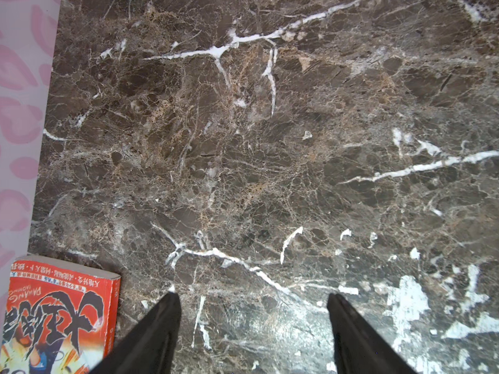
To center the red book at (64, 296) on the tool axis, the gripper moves 23 cm left and 14 cm down.
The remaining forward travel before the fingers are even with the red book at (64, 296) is 11 cm.
